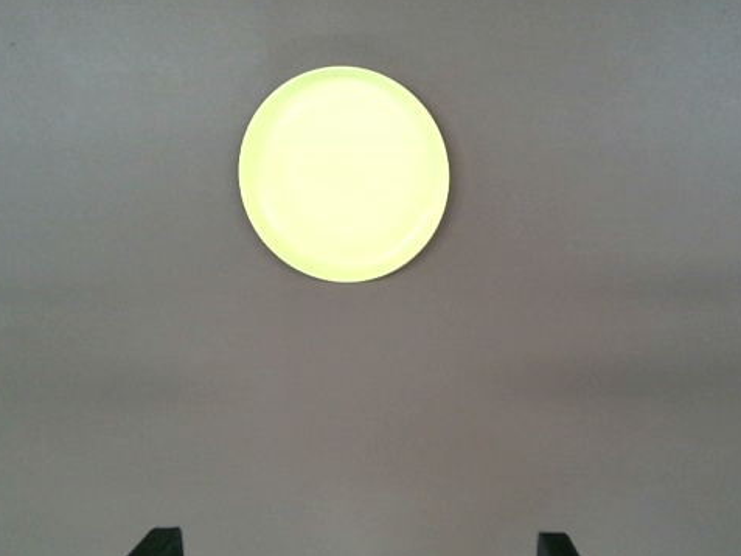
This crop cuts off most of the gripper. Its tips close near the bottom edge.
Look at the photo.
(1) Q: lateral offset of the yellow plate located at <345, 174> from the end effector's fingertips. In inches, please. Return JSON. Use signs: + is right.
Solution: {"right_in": -1.6}
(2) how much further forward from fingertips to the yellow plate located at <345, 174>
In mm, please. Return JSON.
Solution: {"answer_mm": 397}
